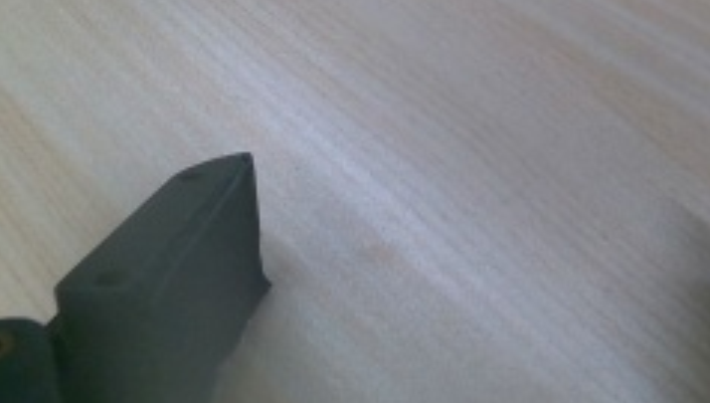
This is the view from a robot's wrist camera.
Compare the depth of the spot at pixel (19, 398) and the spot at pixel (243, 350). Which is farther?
the spot at pixel (243, 350)
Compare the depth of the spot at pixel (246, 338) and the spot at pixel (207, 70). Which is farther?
the spot at pixel (207, 70)
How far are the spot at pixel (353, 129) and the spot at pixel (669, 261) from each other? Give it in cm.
5.9 centimetres
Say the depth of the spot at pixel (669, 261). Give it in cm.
10.2 centimetres
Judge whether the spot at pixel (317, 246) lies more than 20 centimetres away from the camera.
no
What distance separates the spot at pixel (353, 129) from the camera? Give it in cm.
11.9 centimetres
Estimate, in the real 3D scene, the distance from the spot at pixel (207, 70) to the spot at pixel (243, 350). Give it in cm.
5.5 centimetres
